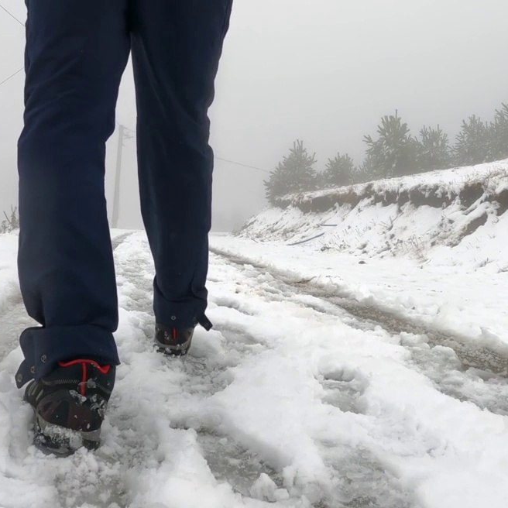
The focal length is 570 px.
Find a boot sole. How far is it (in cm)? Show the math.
Location: (63, 438)
Edges: (34, 436), (101, 444)
Size in the image = sqrt((101 - 34)^2 + (444 - 436)^2) = 67 px
Physical size ≈ 10.4 cm
Distance from the camera = focal length * physical size / size in the image = 570 * 10.4 / 67 = 88.5 cm
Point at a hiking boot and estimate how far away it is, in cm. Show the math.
Location: (70, 406)
Edges: (46, 451), (94, 360)
Size in the image = sqrt((94 - 46)^2 + (451 - 360)^2) = 103 px
Physical size ≈ 15.8 cm
Distance from the camera = focal length * physical size / size in the image = 570 * 15.8 / 103 = 87.4 cm
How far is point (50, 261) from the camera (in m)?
0.90
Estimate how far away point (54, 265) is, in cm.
89.7
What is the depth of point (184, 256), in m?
1.07
